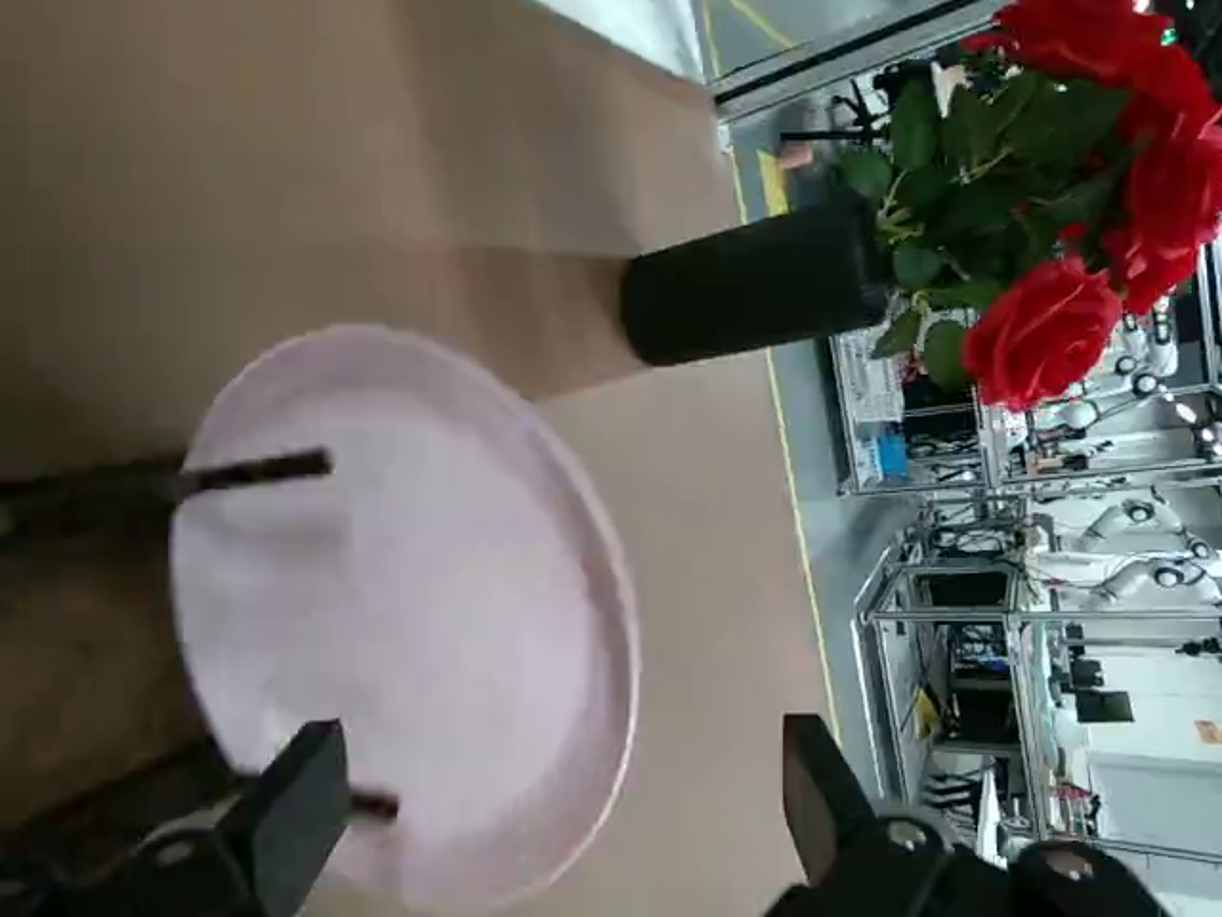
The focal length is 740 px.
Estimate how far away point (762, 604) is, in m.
0.781
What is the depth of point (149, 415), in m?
0.277
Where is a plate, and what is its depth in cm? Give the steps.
Location: (430, 597)
Endpoints: (214, 404), (601, 822)
Span in the image = √((601 - 214)² + (822 - 404)²) = 570 px
True span ≈ 17.8 cm
Distance = focal length · true span / span in the image = 740 · 17.8 / 570 = 23.1 cm
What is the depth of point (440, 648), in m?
0.246
